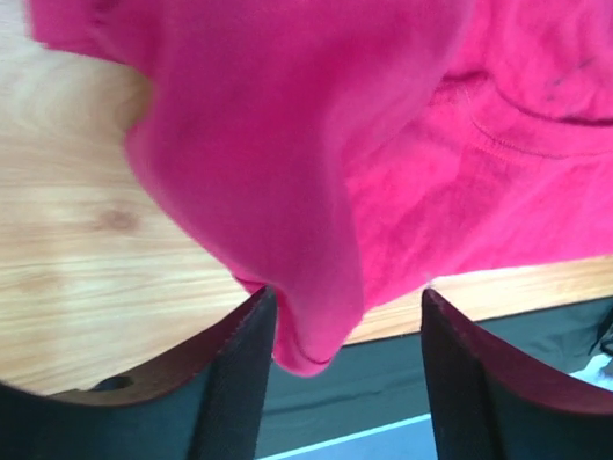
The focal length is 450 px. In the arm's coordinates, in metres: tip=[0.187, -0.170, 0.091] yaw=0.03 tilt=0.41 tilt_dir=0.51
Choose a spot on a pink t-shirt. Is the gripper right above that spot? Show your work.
Pink t-shirt: at (370, 125)
Where the gripper would land: (339, 283)
Error right in the picture ≈ 0.020 m
Error up in the picture ≈ 0.044 m
Picture right, in the arm's axes = (cos(yaw), sin(yaw)) = (cos(0.03), sin(0.03)) = (1.000, 0.030)
Picture up, in the arm's axes = (-sin(yaw), cos(yaw)) = (-0.030, 1.000)
Move = error right × picture right + error up × picture up = 0.020 × (1.000, 0.030) + 0.044 × (-0.030, 1.000) = (0.019, 0.045) m
New position = tip + move = (0.187, -0.170) + (0.019, 0.045) = (0.206, -0.125) m
Length of the move = √(0.019² + 0.045²) = 0.049 m
Lined up (within 0.02 m)? 0.049 ≥ 0.02, so no
